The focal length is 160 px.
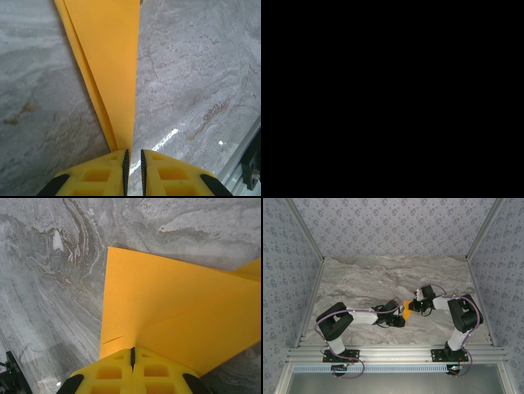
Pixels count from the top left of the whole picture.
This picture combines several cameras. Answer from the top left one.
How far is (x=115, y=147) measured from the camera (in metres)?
0.091

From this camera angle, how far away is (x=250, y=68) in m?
0.201

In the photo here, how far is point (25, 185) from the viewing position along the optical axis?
0.070 meters

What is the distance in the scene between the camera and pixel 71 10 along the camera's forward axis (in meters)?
0.067

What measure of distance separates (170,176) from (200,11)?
0.405 ft

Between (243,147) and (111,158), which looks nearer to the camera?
(111,158)

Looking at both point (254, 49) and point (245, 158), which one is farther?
point (245, 158)

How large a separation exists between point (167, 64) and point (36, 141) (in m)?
0.089

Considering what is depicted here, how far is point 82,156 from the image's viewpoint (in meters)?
0.084

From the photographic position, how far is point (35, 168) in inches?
2.82

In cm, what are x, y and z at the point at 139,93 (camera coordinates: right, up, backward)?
(0.4, 0.3, -10.1)

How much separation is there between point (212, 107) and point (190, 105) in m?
0.037

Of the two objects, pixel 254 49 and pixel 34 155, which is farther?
pixel 254 49

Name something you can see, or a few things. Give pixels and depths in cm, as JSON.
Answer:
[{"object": "paper plane", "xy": [109, 61], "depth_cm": 7.6}]

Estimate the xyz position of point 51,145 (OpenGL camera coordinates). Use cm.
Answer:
(-3.8, -2.2, -7.4)

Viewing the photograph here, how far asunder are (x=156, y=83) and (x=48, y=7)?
0.072 meters

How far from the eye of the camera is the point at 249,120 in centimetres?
22.6

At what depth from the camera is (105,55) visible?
0.245 feet
